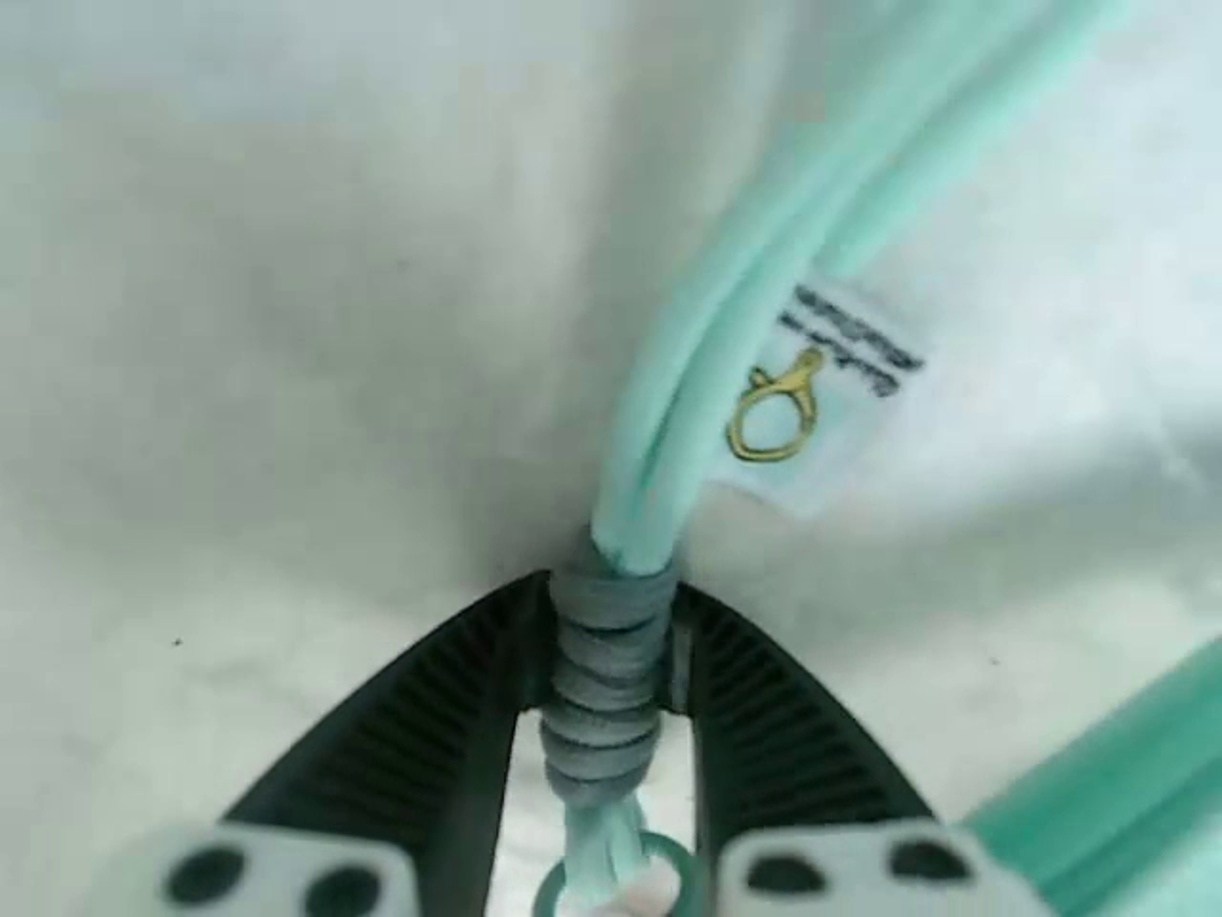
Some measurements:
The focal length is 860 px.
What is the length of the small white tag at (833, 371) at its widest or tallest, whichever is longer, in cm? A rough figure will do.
3 cm
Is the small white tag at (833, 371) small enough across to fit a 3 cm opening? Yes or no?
yes
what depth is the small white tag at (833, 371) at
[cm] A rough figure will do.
12 cm
